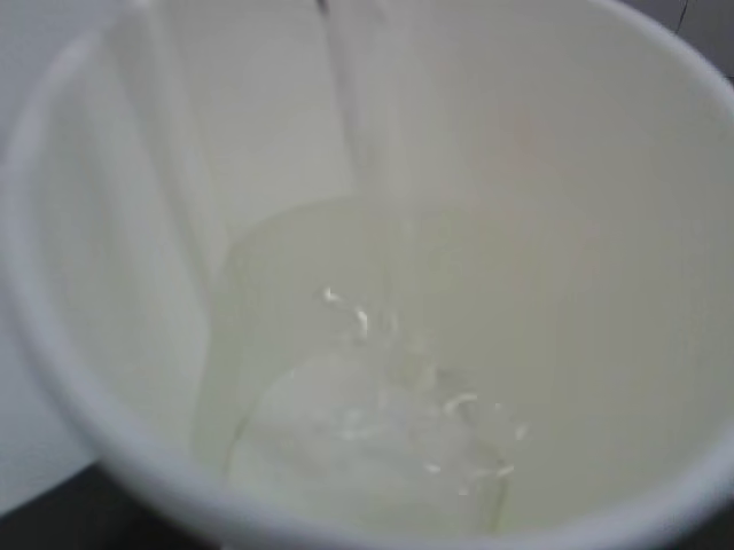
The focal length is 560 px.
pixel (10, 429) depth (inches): 11
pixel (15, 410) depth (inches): 11
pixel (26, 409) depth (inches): 12
